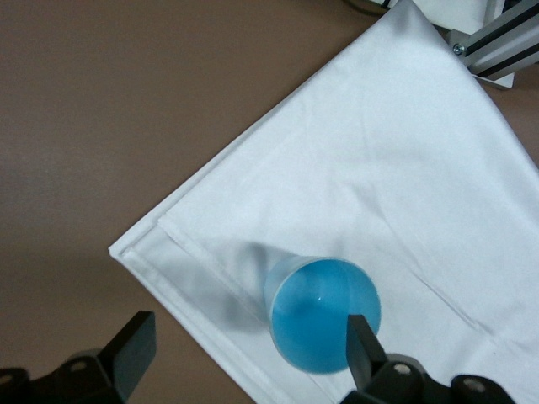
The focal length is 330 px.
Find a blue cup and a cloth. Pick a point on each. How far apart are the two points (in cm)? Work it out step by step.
Blue cup: pixel (312, 292), depth: about 27.7 cm
Cloth: pixel (388, 167), depth: about 30.0 cm
Offset across the image: about 13.1 cm
Depth offset = 30.0 - 27.7 = 2.3 cm
Total distance = sqrt(offset across the image^2 + depth offset^2) = sqrt(13.1^2 + 2.3^2) = 13.3 cm
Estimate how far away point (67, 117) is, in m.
0.249
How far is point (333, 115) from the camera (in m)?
0.290
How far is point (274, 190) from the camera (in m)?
0.278
